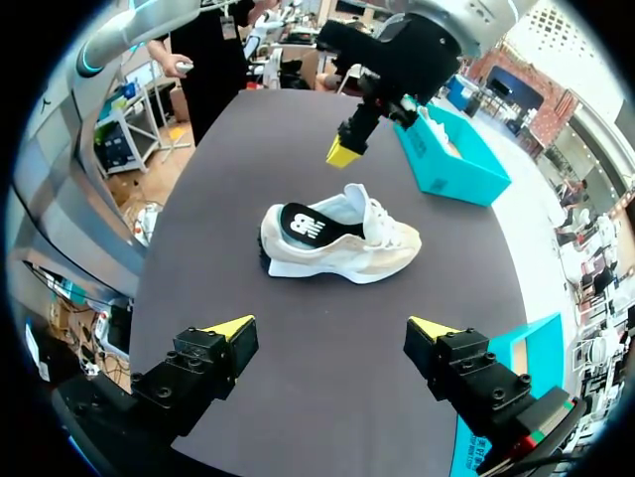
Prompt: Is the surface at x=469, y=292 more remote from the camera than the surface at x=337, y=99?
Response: Nope

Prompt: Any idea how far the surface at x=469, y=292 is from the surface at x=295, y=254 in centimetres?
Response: ~39.5 centimeters

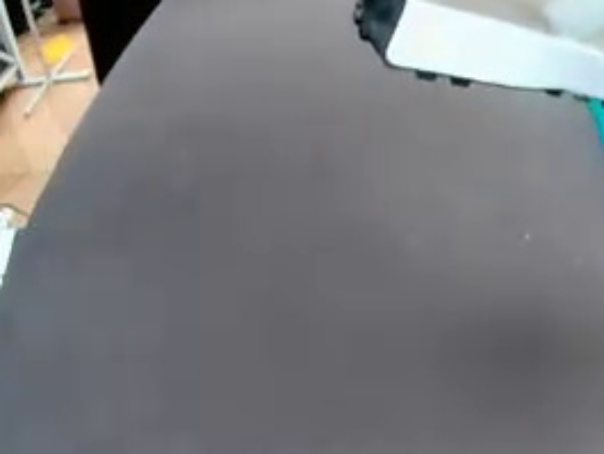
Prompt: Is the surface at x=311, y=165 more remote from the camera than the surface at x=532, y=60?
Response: Yep

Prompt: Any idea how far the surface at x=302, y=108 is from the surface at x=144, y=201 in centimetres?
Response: ~20.0 centimeters

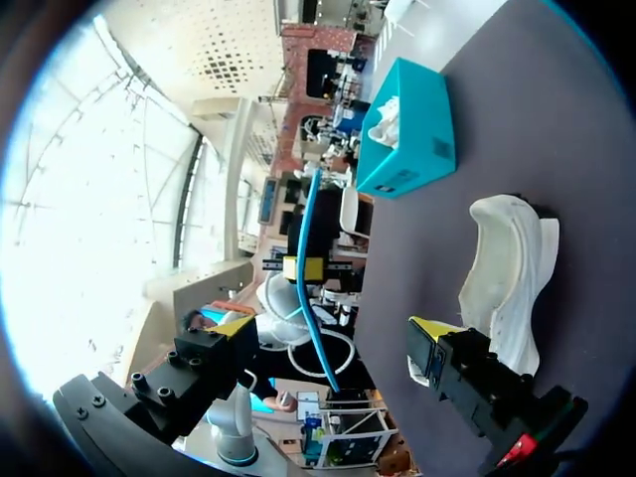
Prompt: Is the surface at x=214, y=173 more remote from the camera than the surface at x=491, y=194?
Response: Yep

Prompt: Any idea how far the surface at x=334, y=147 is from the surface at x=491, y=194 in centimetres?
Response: ~525.0 centimeters

